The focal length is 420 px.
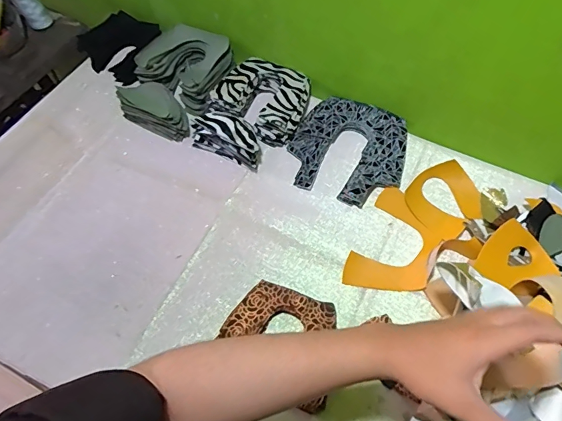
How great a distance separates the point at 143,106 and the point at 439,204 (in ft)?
1.761

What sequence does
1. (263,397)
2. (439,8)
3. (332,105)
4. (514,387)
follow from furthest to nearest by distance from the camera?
(332,105) → (439,8) → (514,387) → (263,397)

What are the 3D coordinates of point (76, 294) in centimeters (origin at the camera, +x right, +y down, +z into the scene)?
(-29.7, 12.0, 68.2)

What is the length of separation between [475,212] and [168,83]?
606mm

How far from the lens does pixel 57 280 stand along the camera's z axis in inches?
27.25

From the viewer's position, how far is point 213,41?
80.4 centimetres

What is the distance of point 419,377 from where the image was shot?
0.324 meters

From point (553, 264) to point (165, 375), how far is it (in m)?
0.526

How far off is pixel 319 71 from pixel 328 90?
0.142 ft

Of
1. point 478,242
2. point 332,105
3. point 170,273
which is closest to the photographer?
point 478,242

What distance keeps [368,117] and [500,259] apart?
322mm

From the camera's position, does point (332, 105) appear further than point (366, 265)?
Yes

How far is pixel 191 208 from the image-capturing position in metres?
0.723

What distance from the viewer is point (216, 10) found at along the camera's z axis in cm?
74.1

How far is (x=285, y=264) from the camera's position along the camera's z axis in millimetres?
661

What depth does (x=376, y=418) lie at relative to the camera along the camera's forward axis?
56.1cm

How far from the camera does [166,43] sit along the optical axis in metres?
0.819

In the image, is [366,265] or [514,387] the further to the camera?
[366,265]

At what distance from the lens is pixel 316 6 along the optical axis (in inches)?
24.55

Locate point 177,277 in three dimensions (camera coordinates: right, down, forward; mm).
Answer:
(-151, 97, 673)

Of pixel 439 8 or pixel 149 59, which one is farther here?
pixel 149 59

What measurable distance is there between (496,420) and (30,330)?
0.624 meters

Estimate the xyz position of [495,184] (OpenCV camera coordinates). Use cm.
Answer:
(36.0, -4.4, 67.3)
